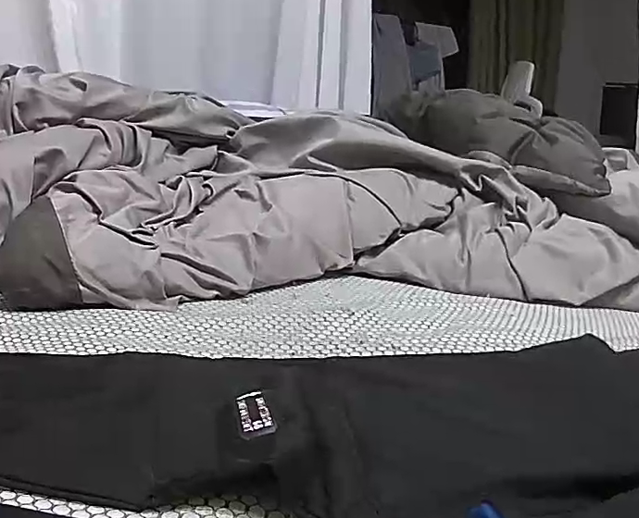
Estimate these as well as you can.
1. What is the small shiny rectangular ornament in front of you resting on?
The shiny ornament is on the dark fabric.
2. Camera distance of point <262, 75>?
about 2.08 meters
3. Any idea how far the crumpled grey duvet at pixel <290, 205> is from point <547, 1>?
about 4.83 meters
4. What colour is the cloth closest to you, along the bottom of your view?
Black
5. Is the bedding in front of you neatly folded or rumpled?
Rumpled
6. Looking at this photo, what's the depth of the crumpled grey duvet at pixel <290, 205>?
about 0.84 meters
